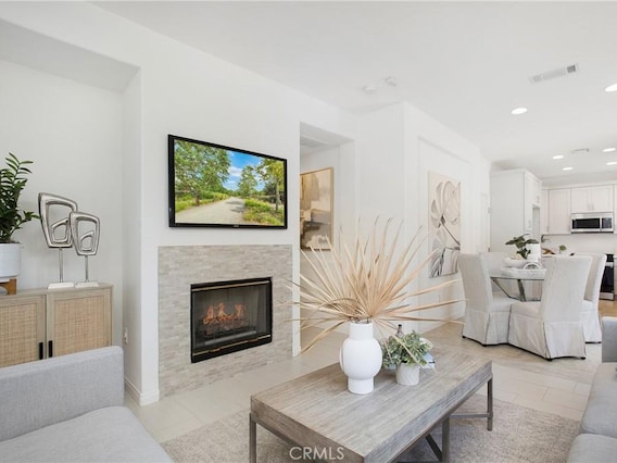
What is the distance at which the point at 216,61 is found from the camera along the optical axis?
3.04m

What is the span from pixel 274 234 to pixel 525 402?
243cm

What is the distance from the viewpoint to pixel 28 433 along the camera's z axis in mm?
1399

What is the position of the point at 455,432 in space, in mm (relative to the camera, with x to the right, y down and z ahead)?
(890, 1209, 2089)

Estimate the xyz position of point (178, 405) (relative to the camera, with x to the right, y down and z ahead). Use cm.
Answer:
(-92, 124, 252)

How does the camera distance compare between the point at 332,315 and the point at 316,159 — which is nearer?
the point at 332,315

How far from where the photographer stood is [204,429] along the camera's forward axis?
217cm

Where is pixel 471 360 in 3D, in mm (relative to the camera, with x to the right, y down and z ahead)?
(975, 767, 2059)

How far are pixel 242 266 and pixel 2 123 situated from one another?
6.56 feet

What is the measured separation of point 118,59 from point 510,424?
3.58 metres

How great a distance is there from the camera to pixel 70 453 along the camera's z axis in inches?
48.2

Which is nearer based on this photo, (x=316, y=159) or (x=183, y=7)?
(x=183, y=7)

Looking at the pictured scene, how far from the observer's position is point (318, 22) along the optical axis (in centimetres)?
256

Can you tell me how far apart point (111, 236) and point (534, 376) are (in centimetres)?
379

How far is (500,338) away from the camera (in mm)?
3825

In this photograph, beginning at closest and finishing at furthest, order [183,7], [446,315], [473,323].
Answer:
[183,7] → [473,323] → [446,315]

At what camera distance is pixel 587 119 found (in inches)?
174

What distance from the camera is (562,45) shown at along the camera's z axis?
280 cm

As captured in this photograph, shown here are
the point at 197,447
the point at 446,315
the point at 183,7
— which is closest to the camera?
the point at 197,447

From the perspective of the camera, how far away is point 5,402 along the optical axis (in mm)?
1380

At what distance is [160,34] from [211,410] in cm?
280

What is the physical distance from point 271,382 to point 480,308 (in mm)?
2482

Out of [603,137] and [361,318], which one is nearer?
[361,318]
